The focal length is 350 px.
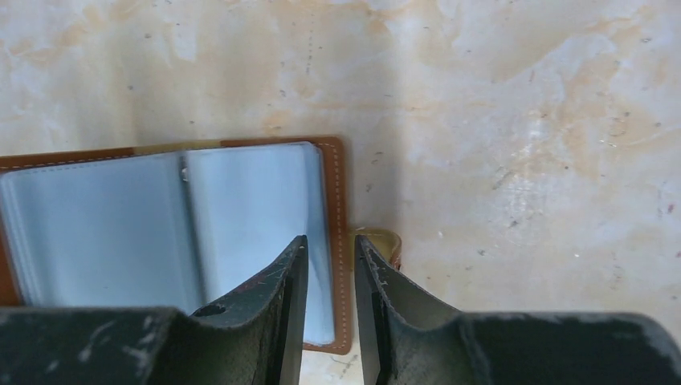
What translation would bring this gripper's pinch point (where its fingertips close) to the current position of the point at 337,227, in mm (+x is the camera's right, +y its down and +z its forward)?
(3, -6, 9)

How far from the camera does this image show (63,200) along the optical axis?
136 mm

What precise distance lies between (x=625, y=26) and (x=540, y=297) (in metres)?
0.106

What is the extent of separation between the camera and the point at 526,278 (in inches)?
5.71

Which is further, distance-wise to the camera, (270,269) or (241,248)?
(241,248)

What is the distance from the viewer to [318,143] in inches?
5.98

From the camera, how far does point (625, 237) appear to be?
0.437 ft

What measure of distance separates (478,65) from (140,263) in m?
0.165

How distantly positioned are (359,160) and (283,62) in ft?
0.173

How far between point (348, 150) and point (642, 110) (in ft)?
0.357

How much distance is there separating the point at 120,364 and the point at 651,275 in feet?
0.577

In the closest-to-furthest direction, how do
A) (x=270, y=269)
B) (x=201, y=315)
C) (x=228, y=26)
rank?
(x=201, y=315) < (x=270, y=269) < (x=228, y=26)

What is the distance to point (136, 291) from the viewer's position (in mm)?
154

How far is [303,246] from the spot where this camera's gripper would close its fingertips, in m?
0.022

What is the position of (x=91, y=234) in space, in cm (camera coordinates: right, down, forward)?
(-10.3, 1.6, 14.1)

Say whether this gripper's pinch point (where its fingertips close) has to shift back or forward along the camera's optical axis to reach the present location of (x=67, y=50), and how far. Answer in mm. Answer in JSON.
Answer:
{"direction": "forward", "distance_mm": 21}

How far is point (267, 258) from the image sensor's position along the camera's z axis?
0.165 m

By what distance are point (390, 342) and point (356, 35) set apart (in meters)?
0.119

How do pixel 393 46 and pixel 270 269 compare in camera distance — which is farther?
pixel 393 46

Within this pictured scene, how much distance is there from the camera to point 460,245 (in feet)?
0.486

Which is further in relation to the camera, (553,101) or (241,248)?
(241,248)

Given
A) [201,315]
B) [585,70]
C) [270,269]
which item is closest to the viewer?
[201,315]

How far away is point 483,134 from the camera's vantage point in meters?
0.136

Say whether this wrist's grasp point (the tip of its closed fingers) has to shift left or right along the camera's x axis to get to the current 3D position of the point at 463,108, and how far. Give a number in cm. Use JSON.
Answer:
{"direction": "right", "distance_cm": 5.2}

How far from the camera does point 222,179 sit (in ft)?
0.531

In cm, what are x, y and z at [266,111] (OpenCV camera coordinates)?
(-3.3, -3.7, 15.4)

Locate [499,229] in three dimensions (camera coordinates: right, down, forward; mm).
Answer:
(65, 14, 143)
